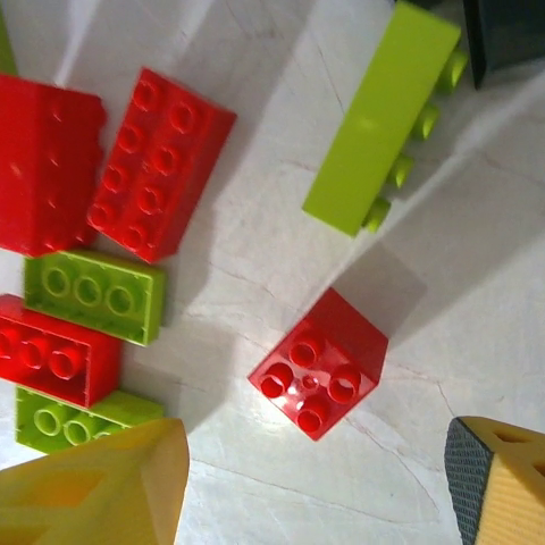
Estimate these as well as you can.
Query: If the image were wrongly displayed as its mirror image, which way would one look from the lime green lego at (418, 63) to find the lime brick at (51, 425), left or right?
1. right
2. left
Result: 1
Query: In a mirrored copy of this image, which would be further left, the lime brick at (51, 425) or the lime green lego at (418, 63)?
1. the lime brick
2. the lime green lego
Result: 2
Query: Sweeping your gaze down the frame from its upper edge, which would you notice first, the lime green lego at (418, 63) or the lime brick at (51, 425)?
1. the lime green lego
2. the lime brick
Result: 1
